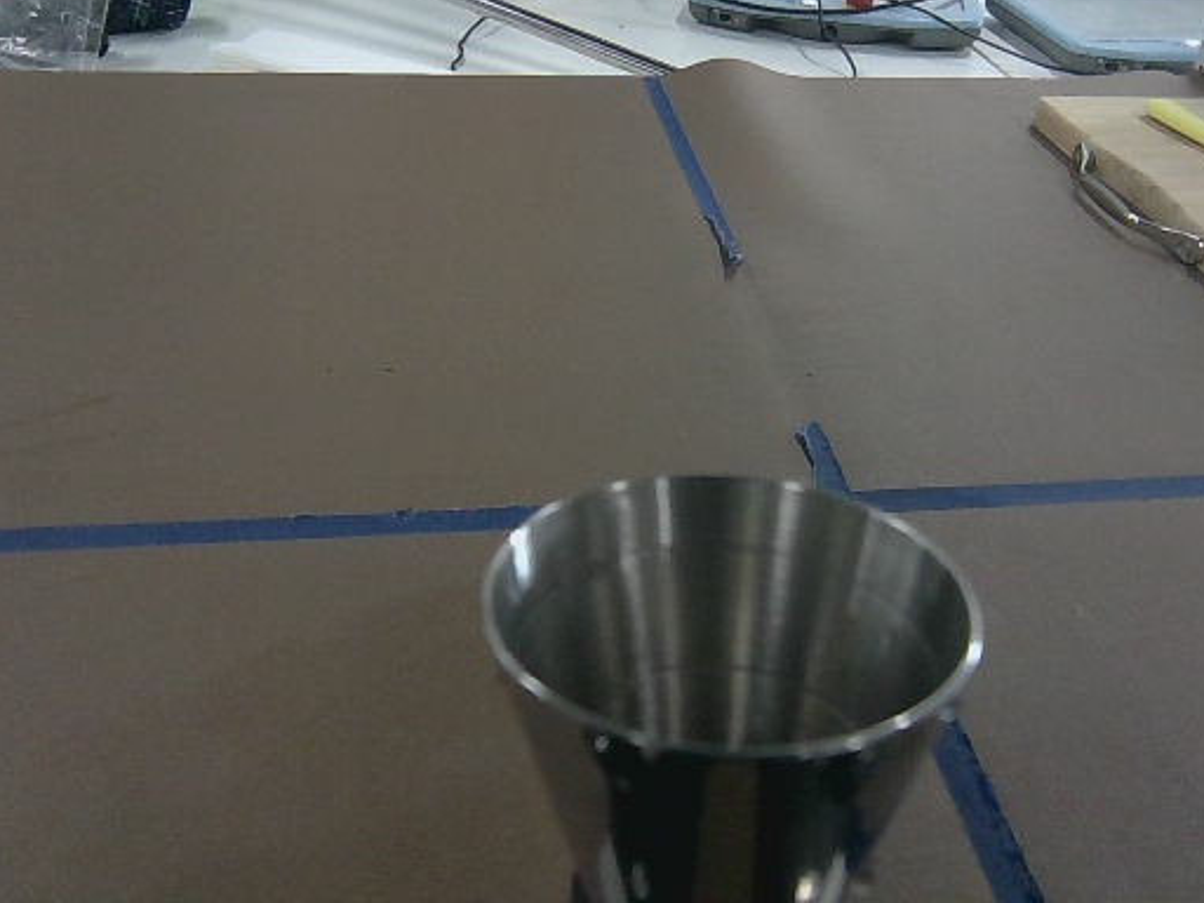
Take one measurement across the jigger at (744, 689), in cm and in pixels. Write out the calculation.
Real span ~ 7.3 cm
Edge pixels: (513, 689), (960, 689)
Span in pixels = 960 - 513 = 447 px
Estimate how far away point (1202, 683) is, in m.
0.292
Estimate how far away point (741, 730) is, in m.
0.221
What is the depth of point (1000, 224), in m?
0.523
